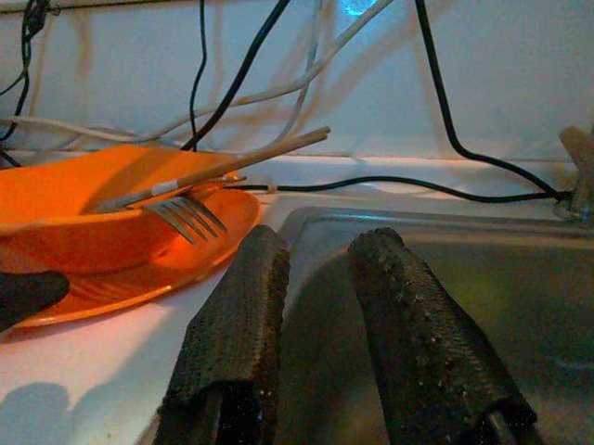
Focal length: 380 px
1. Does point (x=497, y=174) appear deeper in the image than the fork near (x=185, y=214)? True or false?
True.
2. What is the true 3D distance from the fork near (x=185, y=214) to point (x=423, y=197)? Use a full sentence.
The fork near (x=185, y=214) and point (x=423, y=197) sit about 25.0 cm from each other.
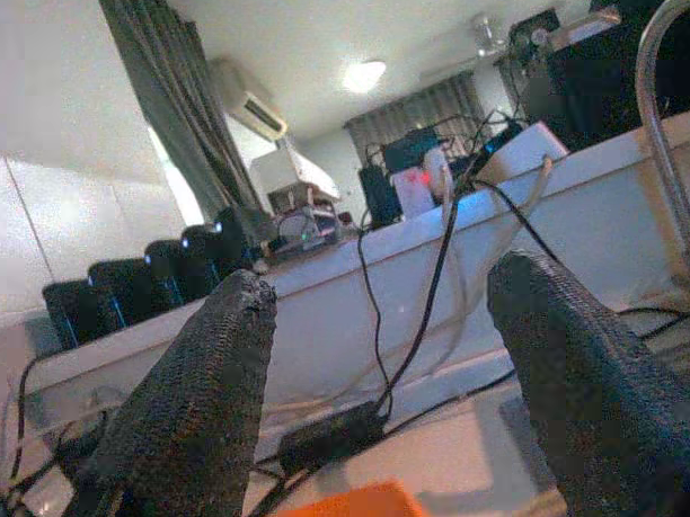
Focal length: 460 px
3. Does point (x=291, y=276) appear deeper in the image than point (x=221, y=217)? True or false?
False.
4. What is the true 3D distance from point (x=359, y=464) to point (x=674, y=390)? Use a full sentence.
Point (x=359, y=464) and point (x=674, y=390) sit about 49.3 cm from each other.
